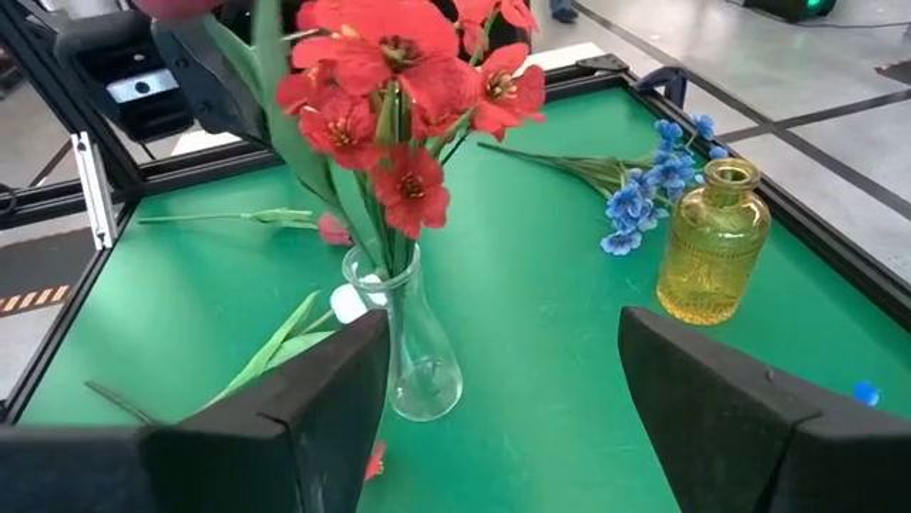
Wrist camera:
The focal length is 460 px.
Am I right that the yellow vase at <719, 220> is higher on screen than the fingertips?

yes

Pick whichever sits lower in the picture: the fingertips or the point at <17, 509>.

the point at <17, 509>

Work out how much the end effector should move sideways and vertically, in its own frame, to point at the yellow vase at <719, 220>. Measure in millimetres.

177 millimetres right and 36 millimetres down

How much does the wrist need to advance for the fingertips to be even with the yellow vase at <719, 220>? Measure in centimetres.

22 centimetres

